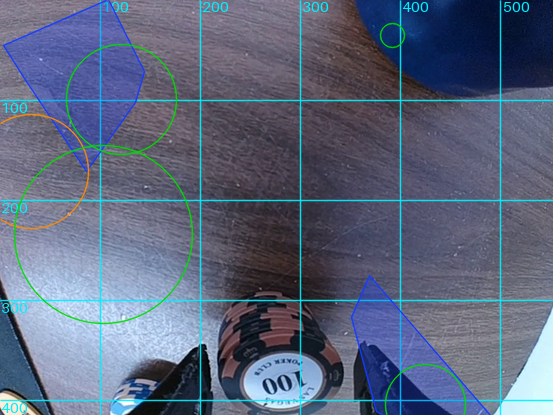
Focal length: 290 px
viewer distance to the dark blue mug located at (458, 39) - 5.9 centimeters
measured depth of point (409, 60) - 8.6 centimeters
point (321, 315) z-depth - 11.2 centimeters
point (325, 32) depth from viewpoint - 9.6 centimeters
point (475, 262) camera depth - 11.5 centimeters
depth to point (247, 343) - 8.0 centimeters
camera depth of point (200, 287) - 10.7 centimeters
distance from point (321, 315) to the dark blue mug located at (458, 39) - 10.7 centimeters
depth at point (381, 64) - 9.9 centimeters
